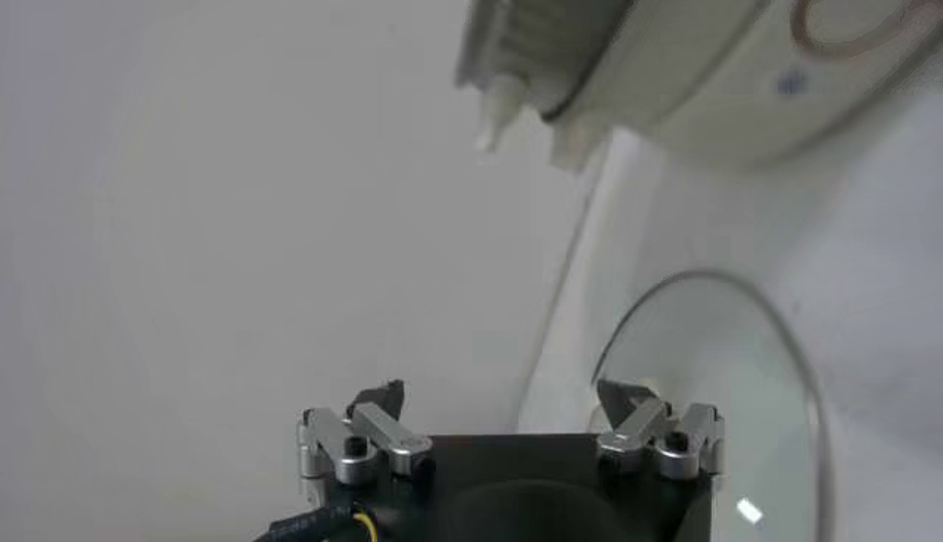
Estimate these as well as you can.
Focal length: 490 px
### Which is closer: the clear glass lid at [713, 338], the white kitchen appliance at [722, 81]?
white kitchen appliance

